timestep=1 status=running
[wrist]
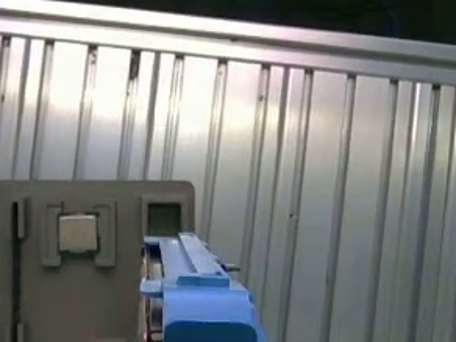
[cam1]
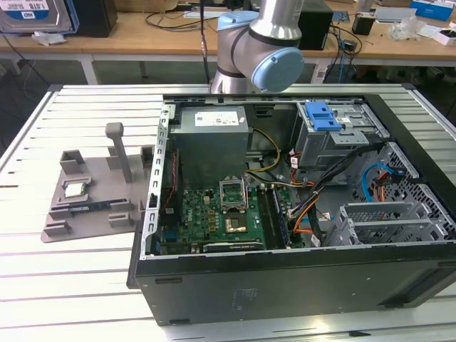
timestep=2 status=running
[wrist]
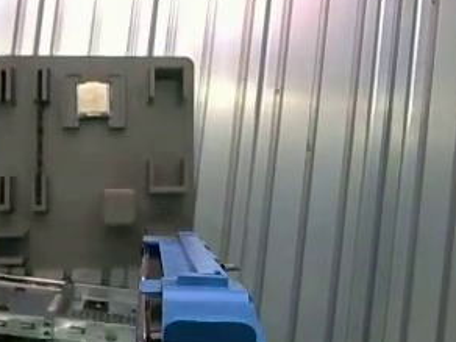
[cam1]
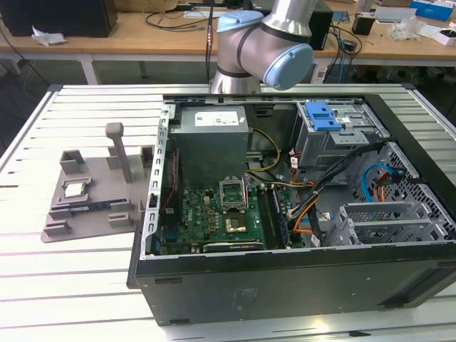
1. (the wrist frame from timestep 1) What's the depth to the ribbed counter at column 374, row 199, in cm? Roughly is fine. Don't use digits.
Fifty-nine centimetres
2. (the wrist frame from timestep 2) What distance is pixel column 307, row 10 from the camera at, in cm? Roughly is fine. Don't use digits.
Sixty-seven centimetres
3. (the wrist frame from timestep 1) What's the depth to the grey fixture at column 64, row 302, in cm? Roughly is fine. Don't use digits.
Fifty-four centimetres
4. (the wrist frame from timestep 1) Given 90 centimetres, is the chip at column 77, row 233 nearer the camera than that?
Yes
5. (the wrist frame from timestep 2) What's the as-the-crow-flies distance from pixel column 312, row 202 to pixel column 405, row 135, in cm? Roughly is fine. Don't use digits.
Twelve centimetres
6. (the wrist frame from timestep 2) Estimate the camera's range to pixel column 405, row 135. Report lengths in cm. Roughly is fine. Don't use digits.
Sixty-nine centimetres
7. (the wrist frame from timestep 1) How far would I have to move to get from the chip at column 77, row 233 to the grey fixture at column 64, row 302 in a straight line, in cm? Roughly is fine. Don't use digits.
Seven centimetres
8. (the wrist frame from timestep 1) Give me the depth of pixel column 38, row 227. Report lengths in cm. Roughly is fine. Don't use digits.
Fifty-four centimetres
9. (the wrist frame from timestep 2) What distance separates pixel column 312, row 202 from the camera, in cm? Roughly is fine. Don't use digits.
Sixty-seven centimetres
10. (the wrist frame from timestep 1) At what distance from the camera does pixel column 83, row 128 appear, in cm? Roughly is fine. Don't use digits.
Fifty-five centimetres
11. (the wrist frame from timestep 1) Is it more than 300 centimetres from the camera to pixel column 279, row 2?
No
